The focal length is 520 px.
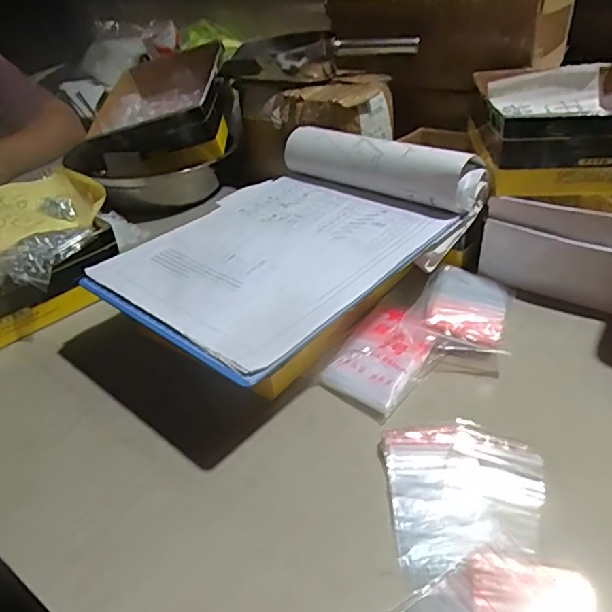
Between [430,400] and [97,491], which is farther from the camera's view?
[430,400]

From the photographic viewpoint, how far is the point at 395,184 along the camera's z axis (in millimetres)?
506

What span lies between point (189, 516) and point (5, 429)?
0.18 metres

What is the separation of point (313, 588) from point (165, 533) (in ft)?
0.34

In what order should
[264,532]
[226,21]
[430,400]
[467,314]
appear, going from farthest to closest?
[226,21] → [467,314] → [430,400] → [264,532]

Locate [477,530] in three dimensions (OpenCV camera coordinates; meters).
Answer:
(0.105, 0.137, 0.316)

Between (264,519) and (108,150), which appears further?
(108,150)

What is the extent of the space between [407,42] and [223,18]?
90.2 centimetres

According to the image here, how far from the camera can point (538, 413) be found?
15.88 inches

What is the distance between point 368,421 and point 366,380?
3.4 cm

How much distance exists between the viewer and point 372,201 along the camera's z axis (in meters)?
0.52

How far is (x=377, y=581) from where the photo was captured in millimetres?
297

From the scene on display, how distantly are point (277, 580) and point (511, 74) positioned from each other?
2.152 feet

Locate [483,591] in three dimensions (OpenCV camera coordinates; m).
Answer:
(0.097, 0.157, 0.283)

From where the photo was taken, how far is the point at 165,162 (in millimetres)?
723

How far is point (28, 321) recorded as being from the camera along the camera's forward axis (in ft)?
1.70

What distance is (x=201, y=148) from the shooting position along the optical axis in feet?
2.33

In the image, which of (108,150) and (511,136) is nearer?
(511,136)

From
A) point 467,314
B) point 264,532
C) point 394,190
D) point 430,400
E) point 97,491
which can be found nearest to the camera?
point 264,532

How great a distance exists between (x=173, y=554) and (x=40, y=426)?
16.9 centimetres

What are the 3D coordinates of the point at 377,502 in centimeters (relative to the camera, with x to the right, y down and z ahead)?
(4.7, 12.9, 33.9)

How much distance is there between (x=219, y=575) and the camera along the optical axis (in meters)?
0.31

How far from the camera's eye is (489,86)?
0.68m
